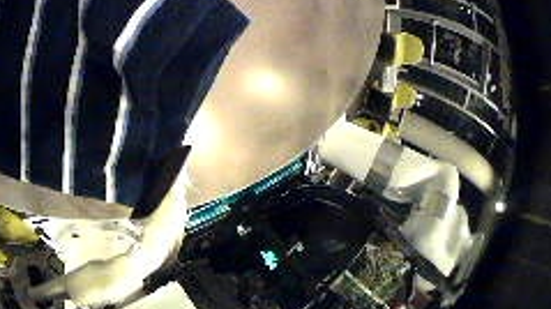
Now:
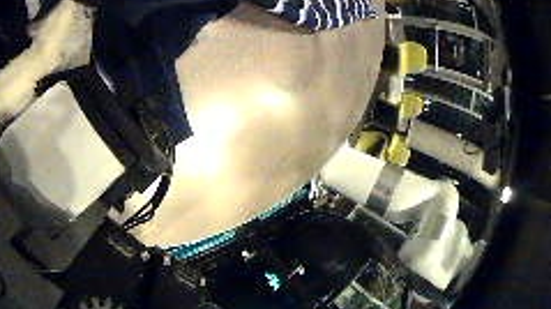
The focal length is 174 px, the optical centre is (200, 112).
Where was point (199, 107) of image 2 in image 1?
hidden
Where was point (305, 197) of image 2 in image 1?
[301, 172]
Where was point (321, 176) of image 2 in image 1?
[318, 149]
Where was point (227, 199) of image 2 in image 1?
[222, 160]
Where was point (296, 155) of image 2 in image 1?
[296, 116]
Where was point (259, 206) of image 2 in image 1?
[257, 169]
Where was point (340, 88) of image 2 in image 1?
[340, 51]
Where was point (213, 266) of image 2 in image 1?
[207, 242]
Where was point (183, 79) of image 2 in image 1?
hidden
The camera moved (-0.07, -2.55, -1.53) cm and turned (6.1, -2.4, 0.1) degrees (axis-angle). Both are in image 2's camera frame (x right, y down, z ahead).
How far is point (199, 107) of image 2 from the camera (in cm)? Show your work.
In image 1: hidden, so can't triangulate
Estimated depth ≈ 11.6 cm
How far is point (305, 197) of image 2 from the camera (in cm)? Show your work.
In image 1: (301, 172)
Lens distortion: too large to triangulate
Estimated depth ≈ 31.2 cm
